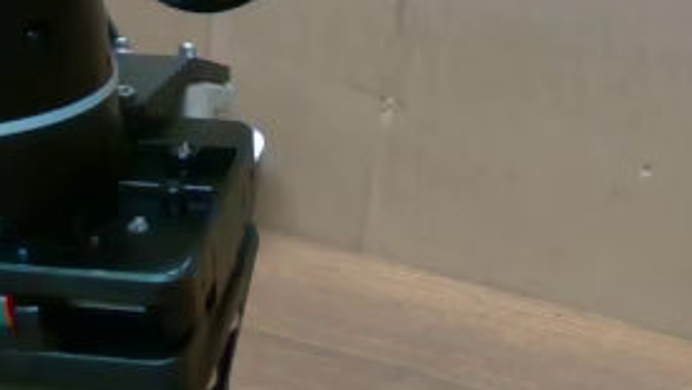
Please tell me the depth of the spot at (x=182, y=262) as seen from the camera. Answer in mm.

150 mm

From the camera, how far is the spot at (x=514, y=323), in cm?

58.1 cm

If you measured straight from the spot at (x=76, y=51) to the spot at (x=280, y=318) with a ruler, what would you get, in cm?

39.8 cm

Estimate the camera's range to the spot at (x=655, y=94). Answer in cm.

56.9 cm

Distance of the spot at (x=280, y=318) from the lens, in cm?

53.8 cm

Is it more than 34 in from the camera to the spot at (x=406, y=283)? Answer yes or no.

no

